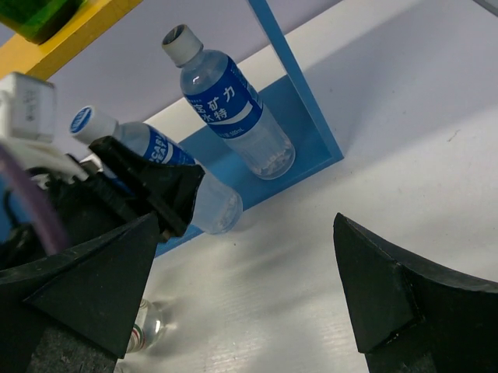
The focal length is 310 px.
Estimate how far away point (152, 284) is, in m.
0.435
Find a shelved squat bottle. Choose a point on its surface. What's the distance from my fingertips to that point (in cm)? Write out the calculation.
Where the fingertips would meet: at (244, 222), depth ≈ 14.9 cm
Shelved squat bottle: at (216, 89), depth ≈ 28.6 cm
Ahead = object depth - fingertip depth = 28.6 - 14.9 = 13.7 cm
Right of the fingertips ≈ -3.1 cm
Down from the fingertips ≈ -10.8 cm
Straight-line distance = sqrt(ahead^2 + right^2 + down^2) = sqrt(13.7^2 + (-3.1)^2 + (-10.8)^2) = 17.7 cm
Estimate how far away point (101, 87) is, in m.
0.613
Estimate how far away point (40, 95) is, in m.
0.197
